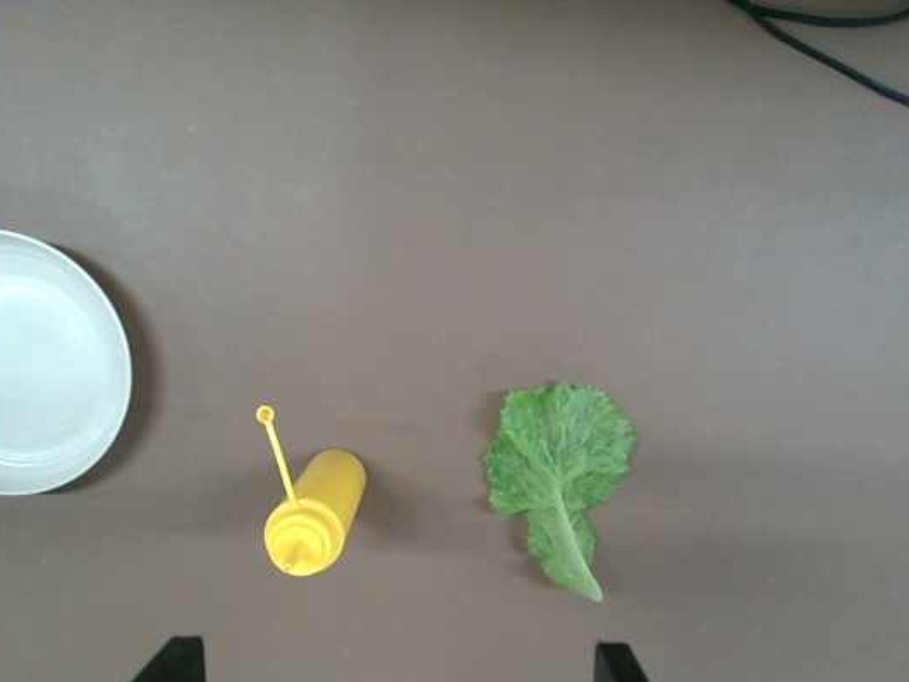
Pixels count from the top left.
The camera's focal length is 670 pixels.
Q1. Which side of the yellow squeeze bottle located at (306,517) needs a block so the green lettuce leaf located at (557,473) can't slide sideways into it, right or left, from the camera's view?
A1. Right

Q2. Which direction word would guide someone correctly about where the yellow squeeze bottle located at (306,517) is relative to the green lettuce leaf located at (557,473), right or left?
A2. Left

